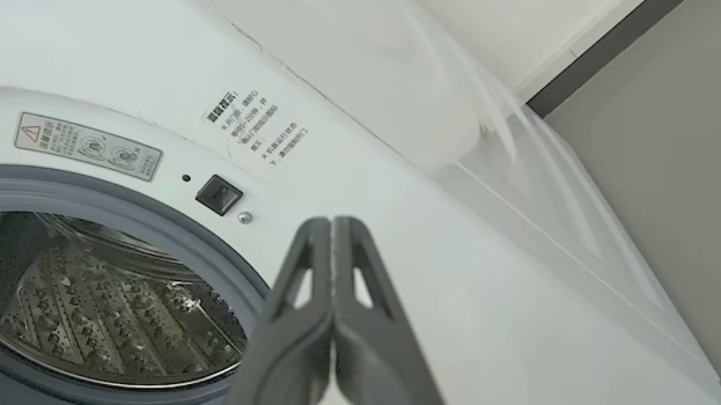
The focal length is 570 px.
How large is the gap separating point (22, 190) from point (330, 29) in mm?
220

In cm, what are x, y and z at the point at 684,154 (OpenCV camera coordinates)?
(39.2, -5.9, 71.7)

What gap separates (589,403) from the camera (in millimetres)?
453

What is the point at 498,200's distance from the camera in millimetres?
394

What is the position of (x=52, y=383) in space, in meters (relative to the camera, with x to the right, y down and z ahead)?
(-0.315, 0.185, 0.563)

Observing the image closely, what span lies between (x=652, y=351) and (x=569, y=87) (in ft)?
1.984

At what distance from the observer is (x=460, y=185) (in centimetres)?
35.4

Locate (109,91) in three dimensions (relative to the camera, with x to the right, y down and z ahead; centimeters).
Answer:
(-12.8, -5.6, 28.3)

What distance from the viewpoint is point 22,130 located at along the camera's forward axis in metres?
0.316

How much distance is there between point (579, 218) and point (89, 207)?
0.436 m

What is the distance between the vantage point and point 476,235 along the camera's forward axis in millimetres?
348

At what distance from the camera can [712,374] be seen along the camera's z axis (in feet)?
1.711

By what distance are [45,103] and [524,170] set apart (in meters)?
0.395

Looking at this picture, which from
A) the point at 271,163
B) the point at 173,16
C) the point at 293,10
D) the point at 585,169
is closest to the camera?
the point at 173,16

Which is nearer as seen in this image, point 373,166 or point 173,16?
point 173,16

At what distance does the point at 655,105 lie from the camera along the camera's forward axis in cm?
79.9

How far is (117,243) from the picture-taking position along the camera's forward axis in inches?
34.42

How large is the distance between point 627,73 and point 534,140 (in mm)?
294

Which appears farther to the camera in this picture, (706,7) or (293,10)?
(706,7)

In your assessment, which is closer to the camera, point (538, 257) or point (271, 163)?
point (271, 163)

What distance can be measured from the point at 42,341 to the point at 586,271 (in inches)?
24.48

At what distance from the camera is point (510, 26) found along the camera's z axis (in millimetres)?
886

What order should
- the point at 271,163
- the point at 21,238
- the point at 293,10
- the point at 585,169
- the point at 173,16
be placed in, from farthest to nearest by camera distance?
1. the point at 585,169
2. the point at 21,238
3. the point at 293,10
4. the point at 271,163
5. the point at 173,16
